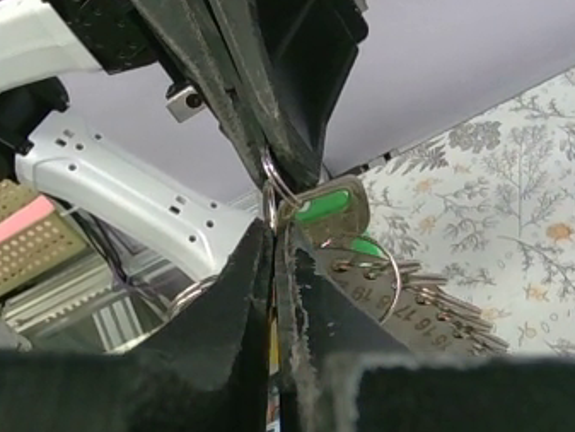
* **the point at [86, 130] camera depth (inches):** 20.8
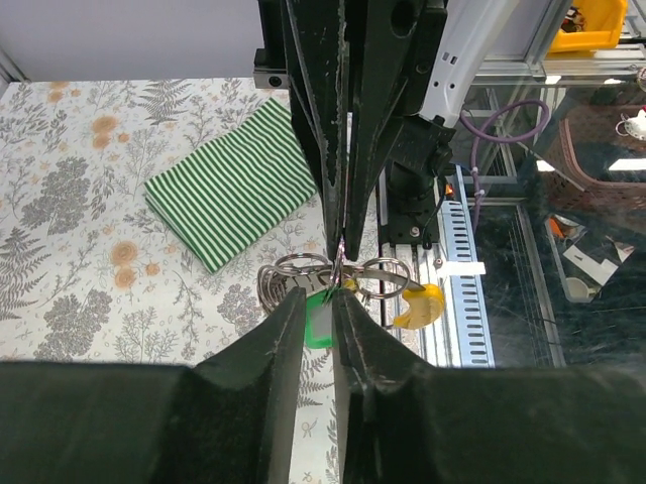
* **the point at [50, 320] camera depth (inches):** 20.5
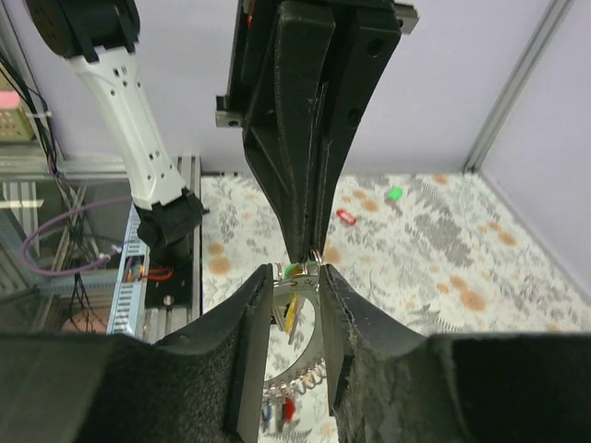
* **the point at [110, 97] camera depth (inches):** 16.2
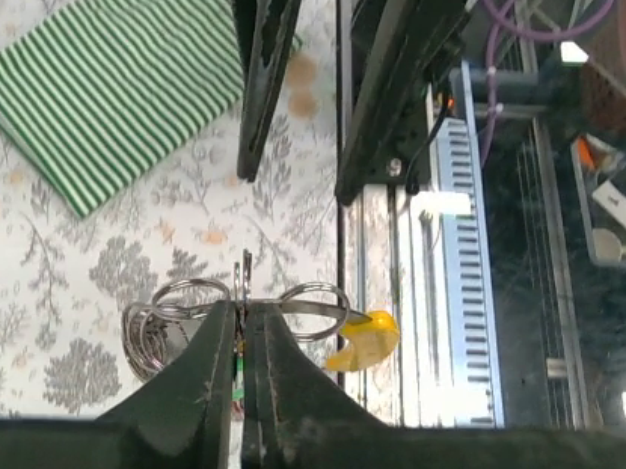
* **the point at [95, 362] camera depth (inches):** 18.3
